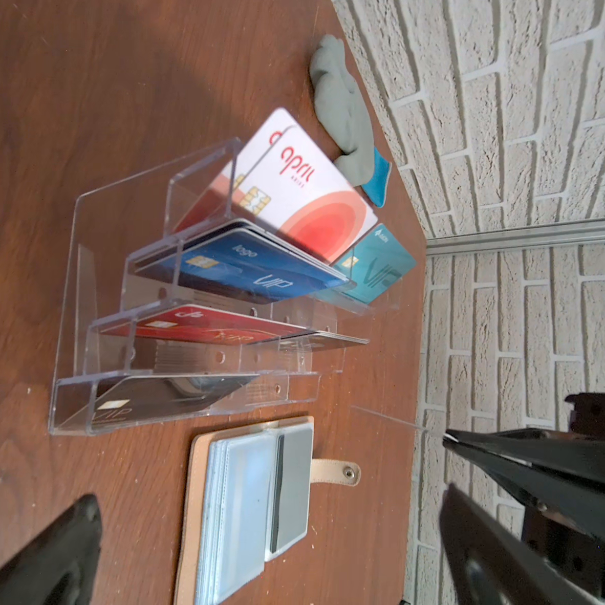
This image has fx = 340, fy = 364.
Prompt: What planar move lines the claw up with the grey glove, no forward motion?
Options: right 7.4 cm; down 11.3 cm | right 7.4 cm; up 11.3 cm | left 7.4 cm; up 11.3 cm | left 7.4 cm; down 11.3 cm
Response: right 7.4 cm; up 11.3 cm

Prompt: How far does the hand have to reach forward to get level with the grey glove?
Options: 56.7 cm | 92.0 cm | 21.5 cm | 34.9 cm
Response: 34.9 cm

